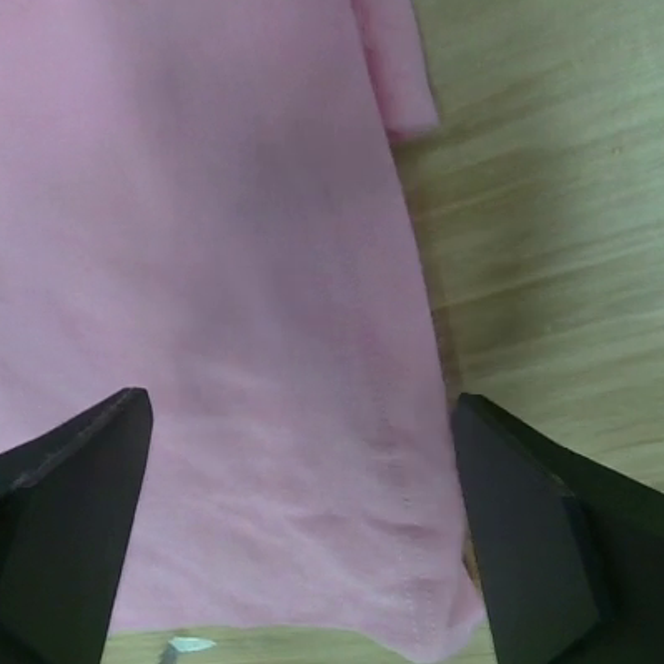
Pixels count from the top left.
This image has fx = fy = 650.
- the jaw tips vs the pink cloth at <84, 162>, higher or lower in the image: Lower.
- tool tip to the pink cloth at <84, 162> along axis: 48 millimeters.
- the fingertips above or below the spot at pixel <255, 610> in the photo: Above.
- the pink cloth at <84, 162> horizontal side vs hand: Left.
